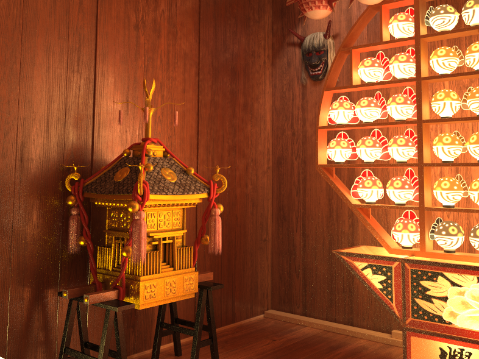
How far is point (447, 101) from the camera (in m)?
2.650
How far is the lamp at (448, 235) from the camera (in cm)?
266.0
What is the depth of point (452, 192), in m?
2.618
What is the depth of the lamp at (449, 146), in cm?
270.3
